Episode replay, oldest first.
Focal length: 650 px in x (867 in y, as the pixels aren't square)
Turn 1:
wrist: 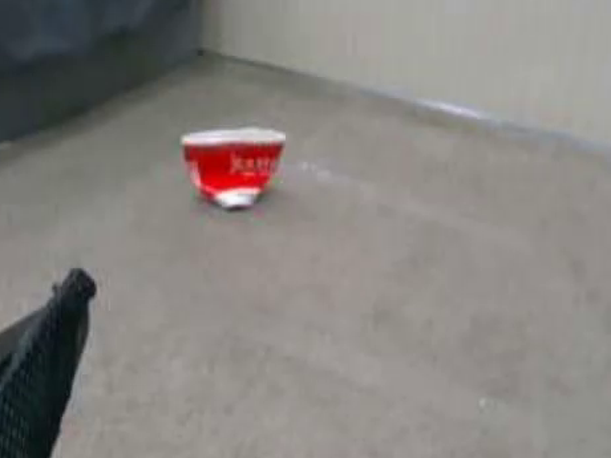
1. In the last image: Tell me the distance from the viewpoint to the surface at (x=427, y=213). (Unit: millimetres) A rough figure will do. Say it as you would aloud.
one thousand fifty millimetres
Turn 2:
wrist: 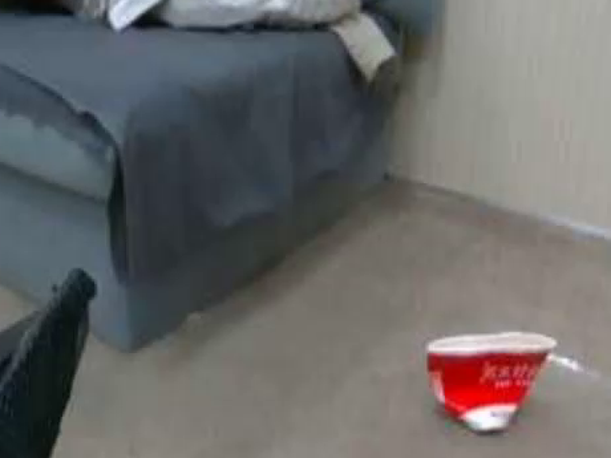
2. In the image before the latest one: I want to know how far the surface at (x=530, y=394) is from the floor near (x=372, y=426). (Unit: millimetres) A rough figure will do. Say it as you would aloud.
one hundred eighty-six millimetres
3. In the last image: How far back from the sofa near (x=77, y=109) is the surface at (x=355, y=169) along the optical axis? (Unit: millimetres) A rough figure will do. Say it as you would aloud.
five hundred thirteen millimetres
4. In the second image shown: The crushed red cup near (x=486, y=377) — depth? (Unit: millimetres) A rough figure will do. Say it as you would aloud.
seven hundred sixty-three millimetres
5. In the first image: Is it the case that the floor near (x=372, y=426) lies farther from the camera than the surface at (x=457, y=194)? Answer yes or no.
no
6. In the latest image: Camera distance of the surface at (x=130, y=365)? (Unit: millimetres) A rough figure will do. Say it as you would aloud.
eight hundred eighty-one millimetres
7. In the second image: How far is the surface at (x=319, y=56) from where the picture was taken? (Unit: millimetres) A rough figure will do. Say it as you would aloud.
one thousand seventy-nine millimetres
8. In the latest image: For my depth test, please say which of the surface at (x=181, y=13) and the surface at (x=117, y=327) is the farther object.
the surface at (x=181, y=13)
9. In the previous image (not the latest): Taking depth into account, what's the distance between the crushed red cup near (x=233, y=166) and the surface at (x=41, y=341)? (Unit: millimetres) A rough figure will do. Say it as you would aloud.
nine hundred thirteen millimetres
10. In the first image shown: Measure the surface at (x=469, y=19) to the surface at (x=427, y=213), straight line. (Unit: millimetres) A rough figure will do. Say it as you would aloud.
four hundred ninety-five millimetres
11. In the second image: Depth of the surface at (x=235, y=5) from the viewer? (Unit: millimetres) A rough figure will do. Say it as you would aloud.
one thousand forty-seven millimetres
